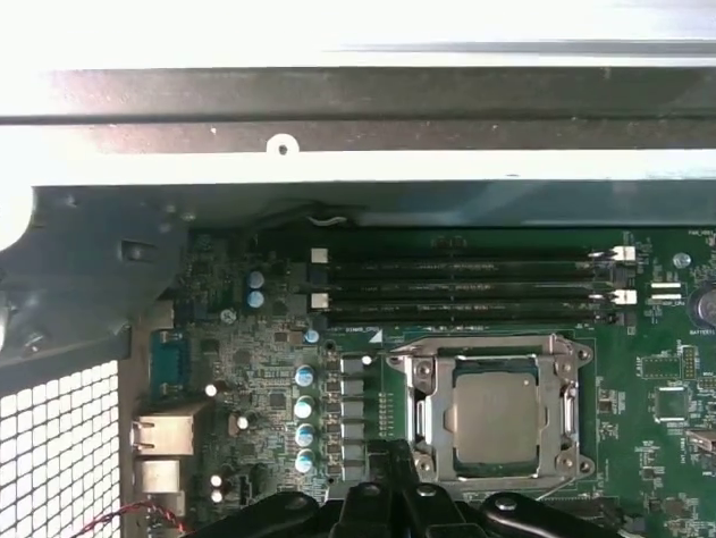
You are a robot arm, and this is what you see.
How much further from the camera does the surface at (149, 404) appear to be than the surface at (27, 284)? ~10.7 centimeters.
Tell me the distance from the viewpoint to the lowered cpu cover located at (490, 347). ~22.0 centimeters.
What's the z-distance of the surface at (160, 132) from the camera? ~7.3 centimeters.
Looking at this photo, what's the depth of the surface at (83, 477)? ~15.7 centimeters.
